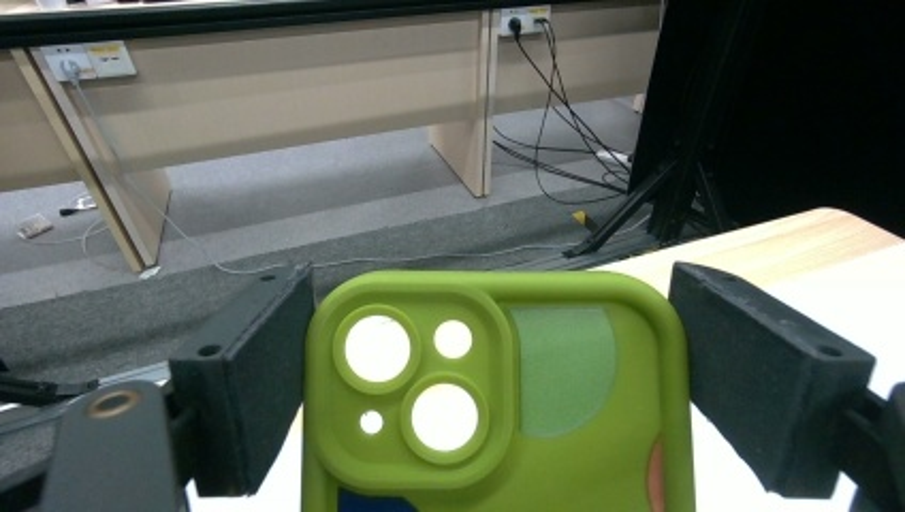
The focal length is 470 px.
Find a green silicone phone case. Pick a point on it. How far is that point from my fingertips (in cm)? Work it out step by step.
Where the fingertips would meet: pixel (491, 287), depth ≈ 11.4 cm
Green silicone phone case: pixel (517, 410), depth ≈ 8.7 cm
Ahead = object depth - fingertip depth = 8.7 - 11.4 = -2.7 cm
Right of the fingertips ≈ 0.3 cm
Down from the fingertips ≈ 2.2 cm
Total distance = sqrt(ahead^2 + right^2 + down^2) = sqrt((-2.7)^2 + 0.3^2 + 2.2^2) = 3.5 cm
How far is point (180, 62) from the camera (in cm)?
118.9
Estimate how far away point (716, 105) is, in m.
1.23
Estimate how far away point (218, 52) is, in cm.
121.2
